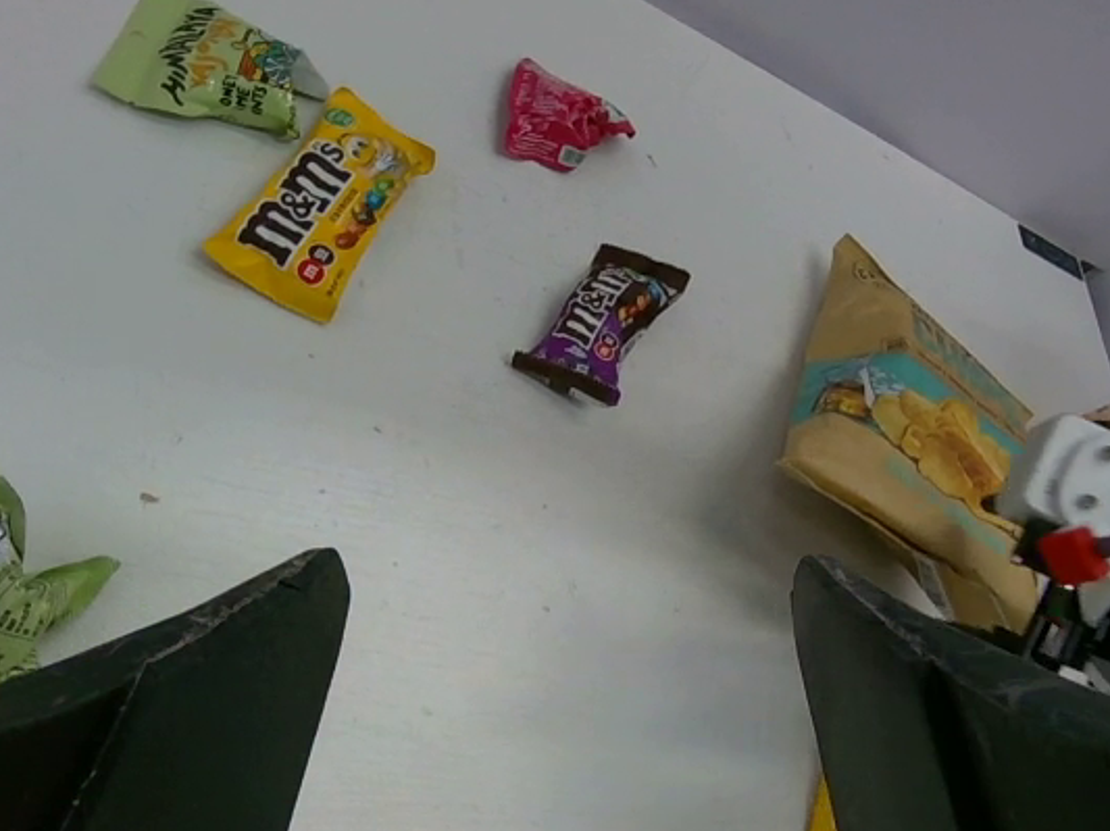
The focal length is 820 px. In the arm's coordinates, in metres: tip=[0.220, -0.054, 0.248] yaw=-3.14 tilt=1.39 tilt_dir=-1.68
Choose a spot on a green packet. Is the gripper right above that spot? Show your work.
Green packet: pixel (186, 59)
Where the gripper would land: (274, 743)
Error right in the image ≈ -0.105 m
Error up in the image ≈ 0.315 m
Image right, in the arm's axes = (cos(yaw), sin(yaw)) = (cos(-3.14), sin(-3.14)) = (-1.000, -0.002)
Image up, in the arm's axes = (-sin(yaw), cos(yaw)) = (0.002, -1.000)
Move = error right × image right + error up × image up = -0.105 × (-1.000, -0.002) + 0.315 × (0.002, -1.000) = (0.106, -0.315) m
Goal = tip + move = (0.220, -0.054) + (0.106, -0.315) = (0.326, -0.369) m
Distance to move = √(0.106² + (-0.315)²) = 0.332 m
Lined up (within 0.02 m)? 0.332 ≥ 0.02, so no
